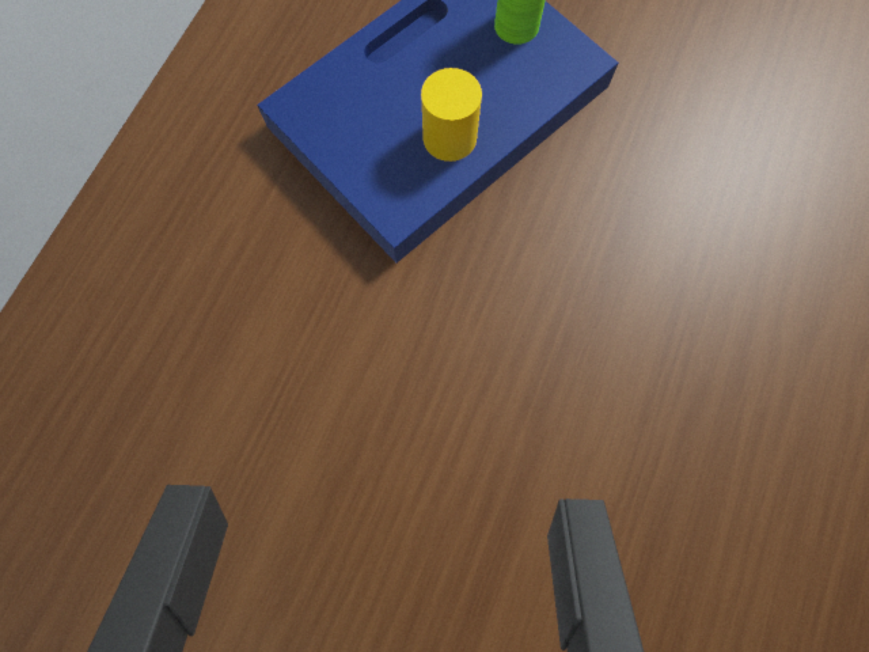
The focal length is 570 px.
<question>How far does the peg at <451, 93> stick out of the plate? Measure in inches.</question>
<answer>2</answer>
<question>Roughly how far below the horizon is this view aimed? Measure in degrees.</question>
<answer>74</answer>
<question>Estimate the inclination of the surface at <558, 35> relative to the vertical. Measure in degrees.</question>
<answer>90</answer>
